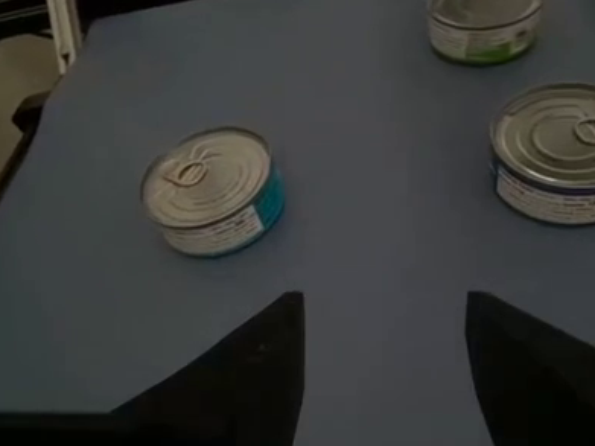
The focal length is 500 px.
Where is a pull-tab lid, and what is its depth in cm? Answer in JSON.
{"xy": [206, 178], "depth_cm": 30.3}
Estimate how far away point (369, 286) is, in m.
0.27
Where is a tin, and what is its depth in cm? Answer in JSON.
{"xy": [574, 139], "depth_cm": 26.4}
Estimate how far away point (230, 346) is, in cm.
7.7
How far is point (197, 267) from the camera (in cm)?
29.7
